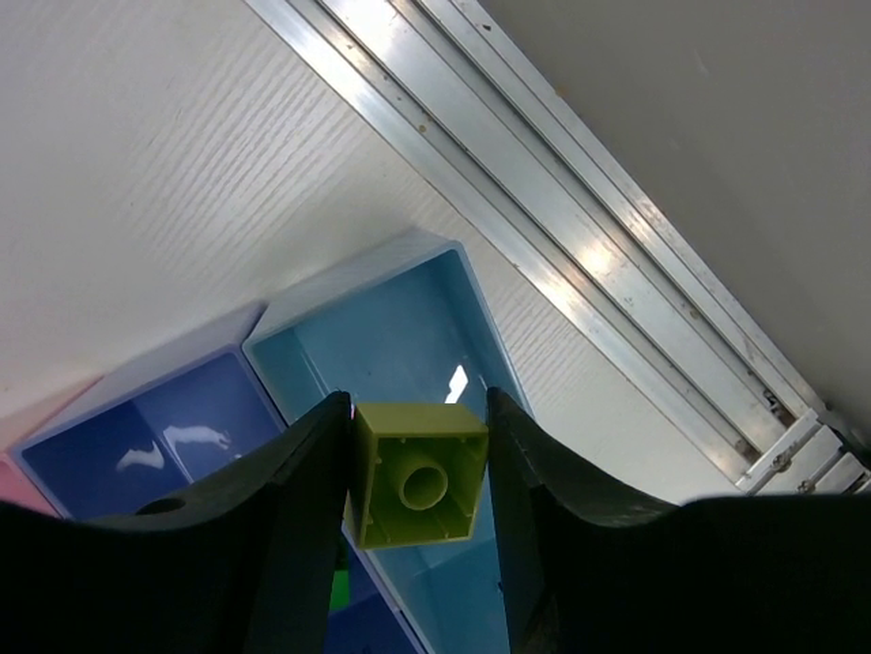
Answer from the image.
Q1. Relative position in the image: is the aluminium rail near <545, 232> right or left of the light blue bin near <408, 334>?
(a) right
(b) left
A1. a

Q2. If the robot picked up the pale yellow-green brick near <415, 473> and carried it over to the aluminium rail near <545, 232>, would it move up or down in the image?
(a) down
(b) up
A2. b

Q3. Tell me: is the pale yellow-green brick near <415, 473> closer to or farther from the camera than the aluminium rail near <545, 232>?
(a) farther
(b) closer
A3. b

Q4. For moving the light blue bin near <408, 334> to the pale yellow-green brick near <415, 473>, state the direction in the image: up or down.
(a) up
(b) down
A4. b

Q5. depth relative to the camera, the light blue bin near <408, 334> vs the pale yellow-green brick near <415, 473>: farther or closer?
(a) farther
(b) closer
A5. a

